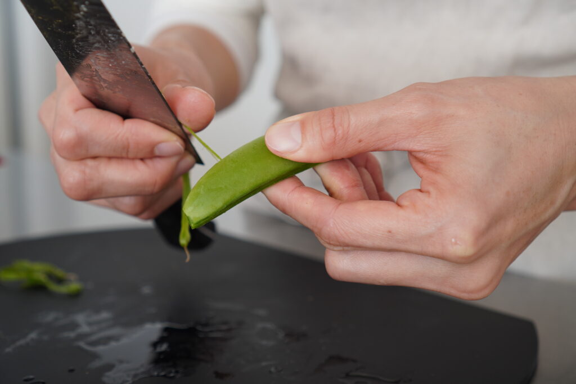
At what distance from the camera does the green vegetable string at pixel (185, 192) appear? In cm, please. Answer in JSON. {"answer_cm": 37.7}
